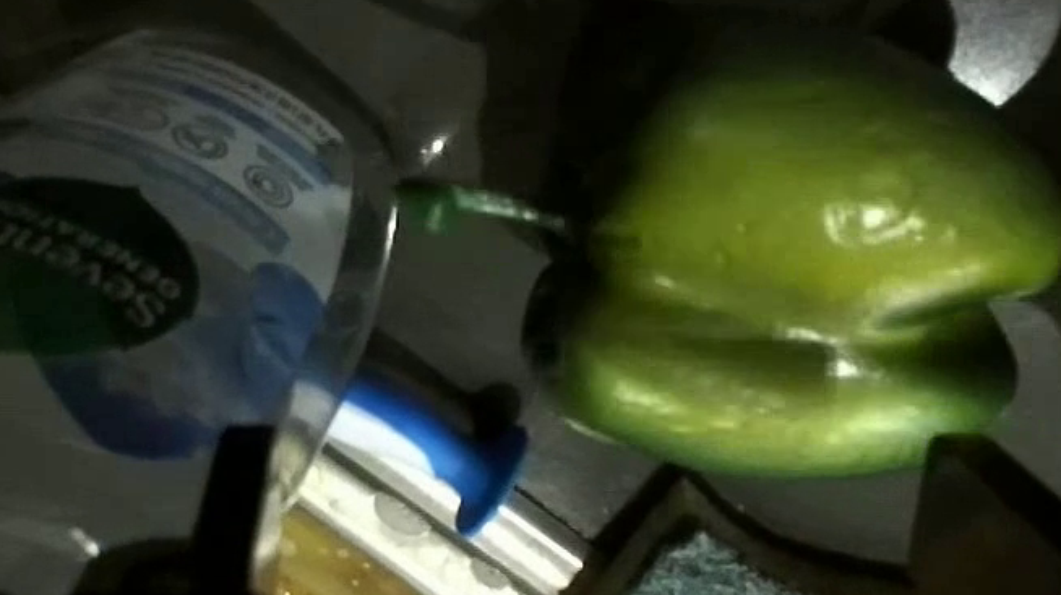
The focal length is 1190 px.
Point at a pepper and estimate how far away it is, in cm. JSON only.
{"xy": [761, 326], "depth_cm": 18.9}
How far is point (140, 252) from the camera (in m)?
0.18
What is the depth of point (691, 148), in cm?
18.3
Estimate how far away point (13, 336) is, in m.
0.16
